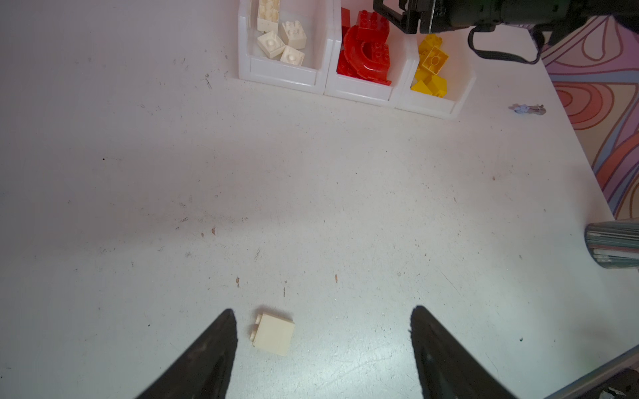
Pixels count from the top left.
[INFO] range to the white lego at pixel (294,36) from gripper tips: 38.7 centimeters
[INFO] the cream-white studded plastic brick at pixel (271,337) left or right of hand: left
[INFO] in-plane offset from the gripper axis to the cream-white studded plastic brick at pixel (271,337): left: 5.3 centimeters, down: 15.1 centimeters
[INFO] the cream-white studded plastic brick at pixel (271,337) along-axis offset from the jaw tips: 9.0 centimeters
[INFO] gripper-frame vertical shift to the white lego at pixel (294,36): up: 13.9 centimeters
